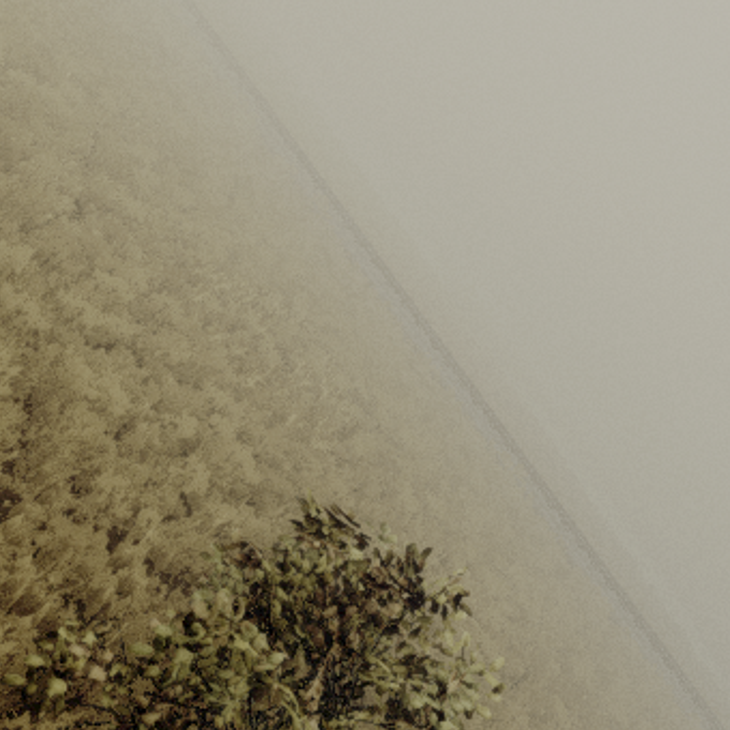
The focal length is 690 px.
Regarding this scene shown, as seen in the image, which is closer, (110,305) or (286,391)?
(110,305)

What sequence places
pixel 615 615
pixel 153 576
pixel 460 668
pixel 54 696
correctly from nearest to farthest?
1. pixel 460 668
2. pixel 54 696
3. pixel 153 576
4. pixel 615 615

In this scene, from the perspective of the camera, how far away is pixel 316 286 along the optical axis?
21010 mm

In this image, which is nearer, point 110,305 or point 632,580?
point 110,305

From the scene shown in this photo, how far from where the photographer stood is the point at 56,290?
365 inches

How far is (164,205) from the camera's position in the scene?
14337 mm

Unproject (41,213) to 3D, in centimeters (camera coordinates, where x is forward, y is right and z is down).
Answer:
(979, -432, -213)

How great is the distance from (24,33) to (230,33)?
29544 millimetres

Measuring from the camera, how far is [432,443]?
20.2 m

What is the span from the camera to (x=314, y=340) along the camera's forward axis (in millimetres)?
17646

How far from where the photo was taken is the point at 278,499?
10.6 m

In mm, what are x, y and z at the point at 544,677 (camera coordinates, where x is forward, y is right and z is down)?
(16160, 4144, 6914)

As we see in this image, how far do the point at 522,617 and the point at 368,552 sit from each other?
7.20m

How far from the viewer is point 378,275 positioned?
2953 centimetres

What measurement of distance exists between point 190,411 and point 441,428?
14.1 meters

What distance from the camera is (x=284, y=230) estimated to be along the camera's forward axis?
21.4 metres

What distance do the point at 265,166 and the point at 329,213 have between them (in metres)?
5.04

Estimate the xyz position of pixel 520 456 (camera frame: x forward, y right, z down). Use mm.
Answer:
(30345, 6965, 3844)

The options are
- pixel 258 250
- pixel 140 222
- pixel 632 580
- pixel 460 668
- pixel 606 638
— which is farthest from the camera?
pixel 632 580

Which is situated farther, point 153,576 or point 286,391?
point 286,391
